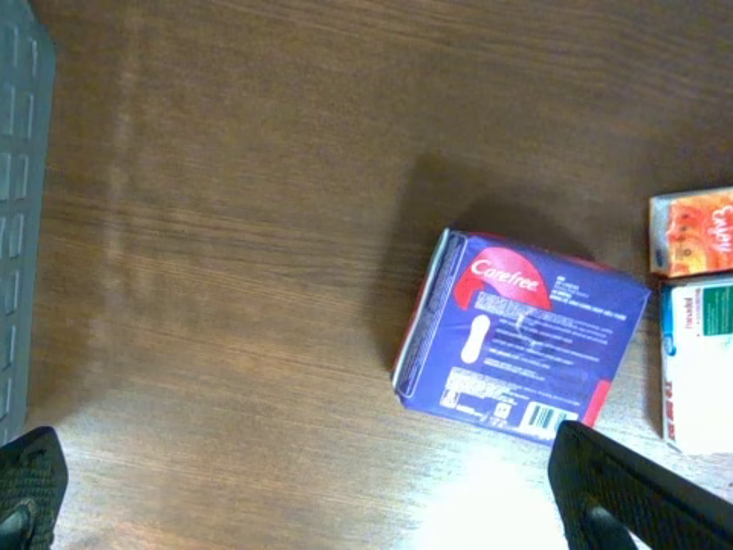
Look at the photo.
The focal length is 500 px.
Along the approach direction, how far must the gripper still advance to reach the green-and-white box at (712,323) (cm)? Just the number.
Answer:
21.2
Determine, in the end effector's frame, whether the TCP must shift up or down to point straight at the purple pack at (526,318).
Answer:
down
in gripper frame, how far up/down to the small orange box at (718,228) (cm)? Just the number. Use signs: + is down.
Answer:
+4.0
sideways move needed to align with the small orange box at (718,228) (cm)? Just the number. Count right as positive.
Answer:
+26.4
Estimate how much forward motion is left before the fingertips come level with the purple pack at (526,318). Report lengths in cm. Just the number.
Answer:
18.7
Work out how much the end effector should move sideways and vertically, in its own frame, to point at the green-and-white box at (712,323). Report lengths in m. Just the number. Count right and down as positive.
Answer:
(+0.269, +0.101)
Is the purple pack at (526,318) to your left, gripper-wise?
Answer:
No.
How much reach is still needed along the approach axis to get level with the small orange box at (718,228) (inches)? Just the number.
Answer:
9.0
